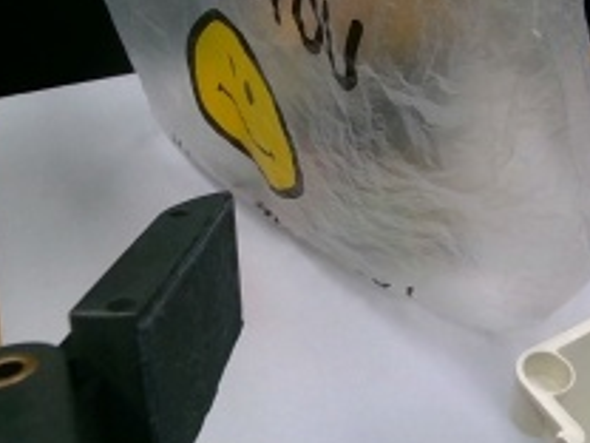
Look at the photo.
Is pixel column 387, row 279 less than 40 centimeters from the camera? Answer yes or no. -> yes
How far is pixel column 100, row 214 from the bag at column 375, row 58? [cm] -> approx. 25.7 centimeters
How do the bag at column 375, row 58 and pixel column 185, row 393 compare, which is closer to the camera? -> pixel column 185, row 393
Assess if pixel column 387, row 342 is at a larger distance from the camera than pixel column 551, row 262. Answer yes or no. -> yes
